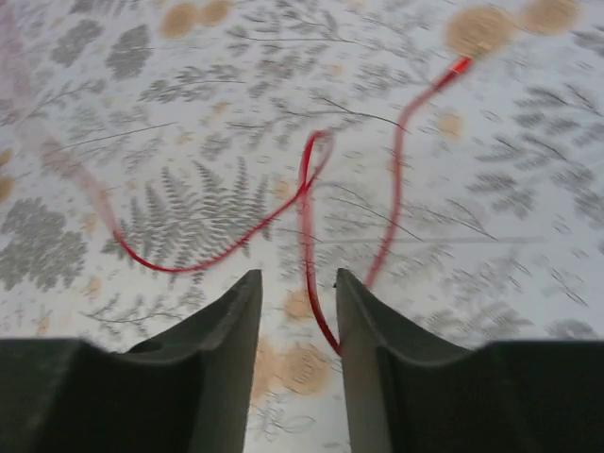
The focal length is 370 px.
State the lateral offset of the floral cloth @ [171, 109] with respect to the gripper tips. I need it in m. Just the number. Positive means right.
-0.113

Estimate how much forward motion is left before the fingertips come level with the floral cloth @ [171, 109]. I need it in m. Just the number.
0.205

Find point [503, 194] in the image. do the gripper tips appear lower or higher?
lower

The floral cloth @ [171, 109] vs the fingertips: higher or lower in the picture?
higher

